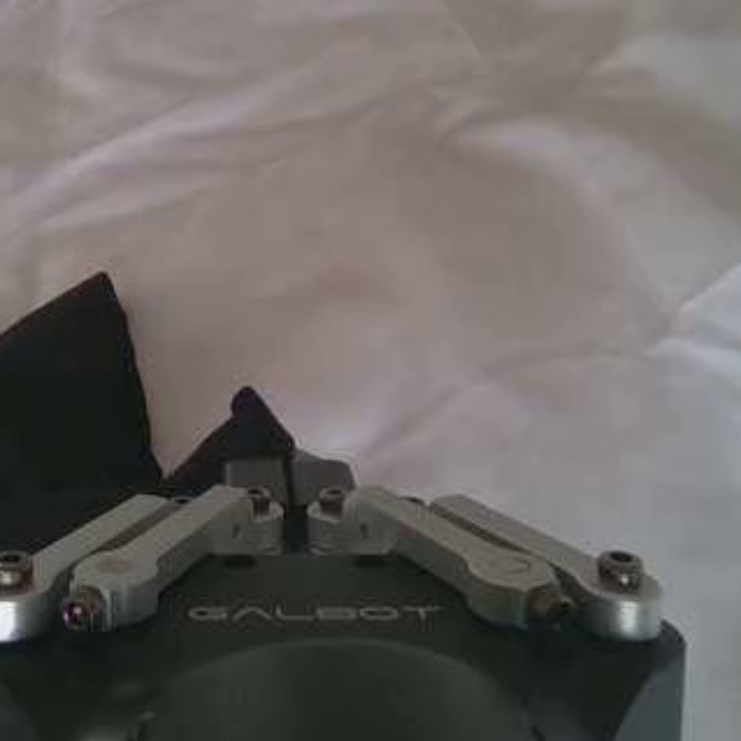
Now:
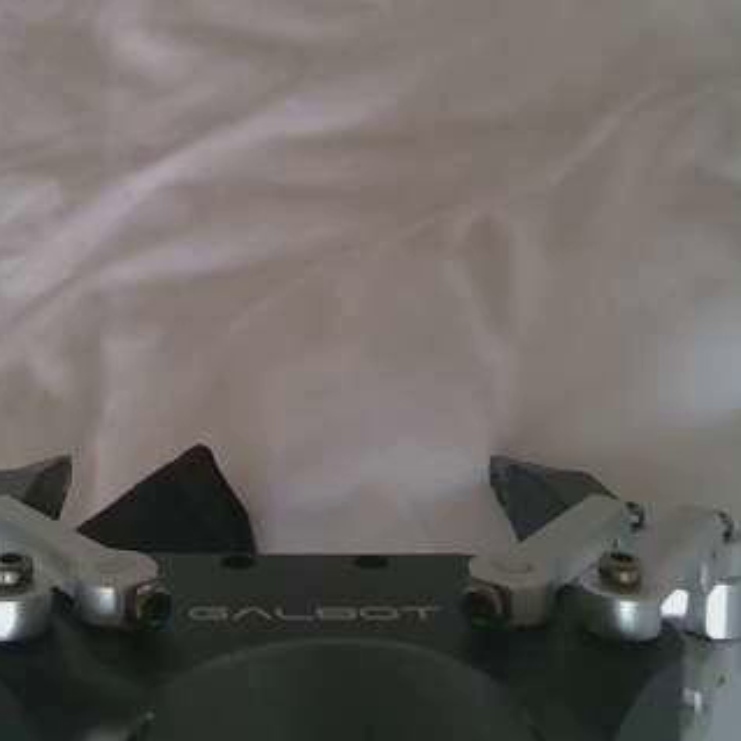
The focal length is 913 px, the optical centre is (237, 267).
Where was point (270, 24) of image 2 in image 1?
[176, 64]
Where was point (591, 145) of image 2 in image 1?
[362, 125]
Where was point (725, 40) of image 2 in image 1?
[450, 66]
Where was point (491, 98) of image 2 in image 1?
[312, 105]
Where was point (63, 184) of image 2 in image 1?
[16, 171]
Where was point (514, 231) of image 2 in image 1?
[309, 172]
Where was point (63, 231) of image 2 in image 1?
[15, 200]
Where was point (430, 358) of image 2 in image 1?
[249, 242]
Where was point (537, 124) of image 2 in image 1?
[337, 117]
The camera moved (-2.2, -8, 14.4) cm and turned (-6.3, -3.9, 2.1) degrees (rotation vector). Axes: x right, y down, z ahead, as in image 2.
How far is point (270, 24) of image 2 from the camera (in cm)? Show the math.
In image 1: (176, 64)
Lens distortion: small
Corrected for the turn = (176, 64) rotated by (6.3, 3.9, -2.1) degrees = (228, -42)
Shift in y = -42 - 24 = -66 px
Pixels from centre = -42 - 267 = -309 px
Depth = (focal length * move down - pixels from centre * move ahead) / shift = (913 * (-8) - (-309) * 14.4) / (-66) = (-7304 - (-4449.6)) / (-66) = -2854.4 / (-66) = 43.2 cm
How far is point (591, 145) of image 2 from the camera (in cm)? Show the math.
In image 1: (362, 125)
Lens distortion: small
Corrected for the turn = (362, 125) rotated by (6.3, 3.9, -2.1) degrees = (422, 12)
Shift in x = 422 - 591 = -169 px
Pixels from centre = 422 - 237 = 185 px
Depth = (focal length * move right - pixels from centre * move ahead) / shift = (913 * (-2.2) - 185 * 14.4) / (-169) = (-2008.6 - 2664) / (-169) = -4672.6 / (-169) = 27.6 cm
